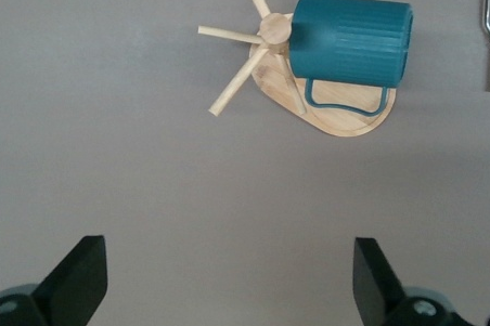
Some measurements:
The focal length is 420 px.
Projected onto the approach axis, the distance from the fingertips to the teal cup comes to 20.2cm.
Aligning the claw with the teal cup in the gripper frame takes 8.7cm to the right and 9.9cm up.
